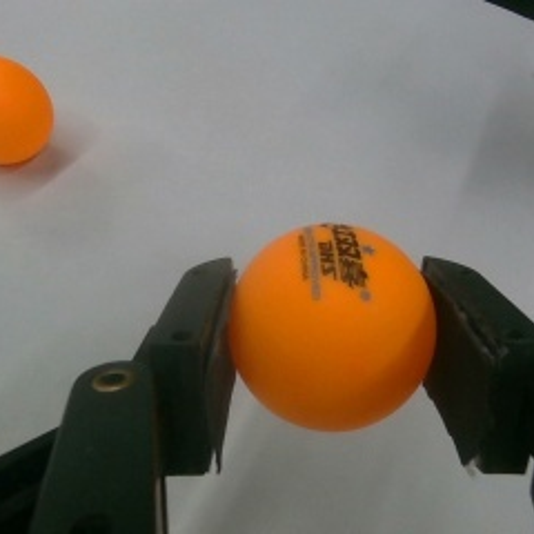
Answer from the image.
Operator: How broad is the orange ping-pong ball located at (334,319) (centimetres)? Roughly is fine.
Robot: 3 cm
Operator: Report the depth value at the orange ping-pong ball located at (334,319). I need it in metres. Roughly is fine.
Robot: 0.07 m
